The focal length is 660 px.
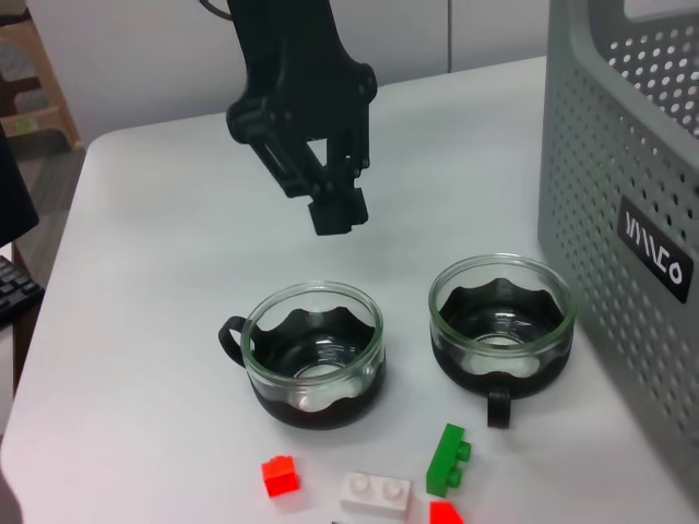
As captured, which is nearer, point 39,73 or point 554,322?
point 554,322

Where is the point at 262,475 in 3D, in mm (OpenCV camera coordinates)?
(-47, 105, 334)

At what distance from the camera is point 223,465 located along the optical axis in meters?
0.34

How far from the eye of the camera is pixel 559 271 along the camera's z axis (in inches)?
15.63

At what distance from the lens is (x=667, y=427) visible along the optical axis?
300 millimetres

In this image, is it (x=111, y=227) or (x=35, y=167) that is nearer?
(x=111, y=227)

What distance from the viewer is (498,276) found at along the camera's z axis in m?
0.38

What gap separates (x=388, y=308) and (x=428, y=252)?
0.196 feet

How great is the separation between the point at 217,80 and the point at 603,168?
46.9 centimetres

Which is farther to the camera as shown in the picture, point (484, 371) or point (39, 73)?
point (39, 73)

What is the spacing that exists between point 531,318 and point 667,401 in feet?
0.31

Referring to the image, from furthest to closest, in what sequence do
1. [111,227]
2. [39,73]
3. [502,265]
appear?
[39,73] > [111,227] > [502,265]

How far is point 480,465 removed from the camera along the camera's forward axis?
12.78 inches

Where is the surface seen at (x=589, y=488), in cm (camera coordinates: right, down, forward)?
(10.8, 10.3, 30.9)

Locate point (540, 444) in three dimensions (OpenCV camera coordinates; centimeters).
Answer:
(9.1, 8.9, 33.0)

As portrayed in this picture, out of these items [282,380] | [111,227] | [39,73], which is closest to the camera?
[282,380]

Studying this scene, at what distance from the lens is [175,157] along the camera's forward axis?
0.60m

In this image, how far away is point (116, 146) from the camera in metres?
0.63

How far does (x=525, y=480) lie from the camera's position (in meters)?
0.32

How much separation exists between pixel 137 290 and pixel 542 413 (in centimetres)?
28.0

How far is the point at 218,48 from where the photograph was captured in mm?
656

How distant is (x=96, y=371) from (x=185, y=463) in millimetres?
98

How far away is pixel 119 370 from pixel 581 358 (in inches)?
10.64
